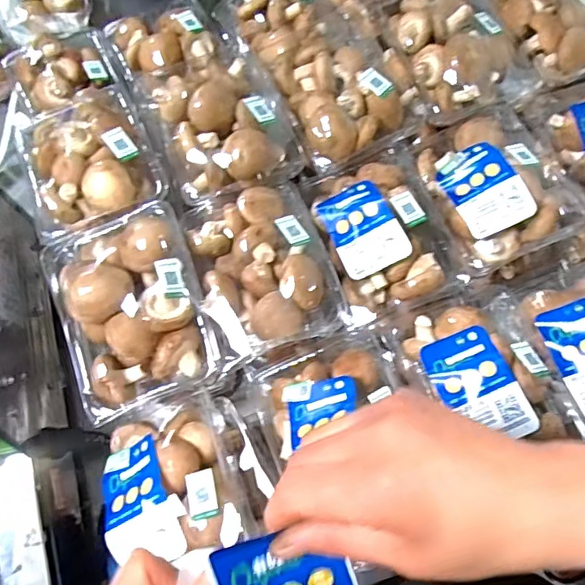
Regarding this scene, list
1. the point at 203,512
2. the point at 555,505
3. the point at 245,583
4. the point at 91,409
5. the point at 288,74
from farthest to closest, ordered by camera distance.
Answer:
the point at 288,74 > the point at 91,409 > the point at 203,512 > the point at 245,583 > the point at 555,505

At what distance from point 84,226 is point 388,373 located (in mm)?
313

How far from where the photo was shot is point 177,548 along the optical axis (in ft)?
1.28

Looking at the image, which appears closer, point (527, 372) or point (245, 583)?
point (245, 583)

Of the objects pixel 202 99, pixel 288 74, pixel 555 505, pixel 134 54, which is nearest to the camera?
pixel 555 505

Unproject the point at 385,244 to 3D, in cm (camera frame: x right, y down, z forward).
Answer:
(8.4, -4.3, 46.5)

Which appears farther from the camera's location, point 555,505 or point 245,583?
point 245,583

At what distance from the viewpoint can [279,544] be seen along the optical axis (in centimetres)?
23.6

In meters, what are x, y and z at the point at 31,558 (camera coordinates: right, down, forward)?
(-0.240, 0.245, 0.474)

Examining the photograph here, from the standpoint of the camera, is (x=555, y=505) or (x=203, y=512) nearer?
(x=555, y=505)

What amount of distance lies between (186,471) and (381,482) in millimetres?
251

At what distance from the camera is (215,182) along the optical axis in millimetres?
500

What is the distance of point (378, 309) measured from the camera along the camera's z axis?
1.612 ft

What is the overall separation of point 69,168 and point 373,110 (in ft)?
0.99

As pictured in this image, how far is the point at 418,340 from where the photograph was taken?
1.553 feet

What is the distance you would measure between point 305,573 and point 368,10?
1.872 ft

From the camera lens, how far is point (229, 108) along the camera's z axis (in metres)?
0.51

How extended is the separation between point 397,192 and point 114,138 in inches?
10.85

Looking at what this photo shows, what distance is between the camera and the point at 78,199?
1.598 ft

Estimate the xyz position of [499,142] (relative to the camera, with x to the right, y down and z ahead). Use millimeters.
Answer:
(210, -153, 524)

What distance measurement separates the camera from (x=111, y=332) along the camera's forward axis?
0.43 m

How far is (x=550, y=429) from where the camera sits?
0.42 metres

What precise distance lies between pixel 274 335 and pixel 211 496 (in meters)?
0.14
